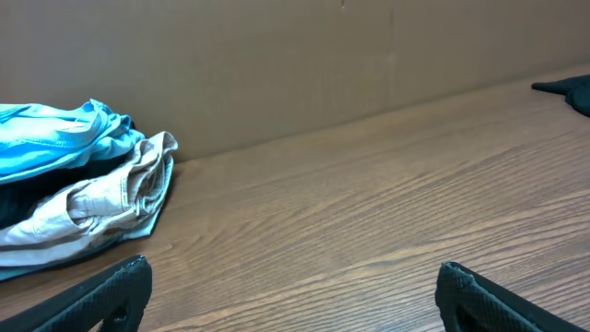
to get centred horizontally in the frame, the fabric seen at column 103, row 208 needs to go right.
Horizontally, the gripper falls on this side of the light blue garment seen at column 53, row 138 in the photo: right
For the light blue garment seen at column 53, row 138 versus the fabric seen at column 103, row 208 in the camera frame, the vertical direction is up.
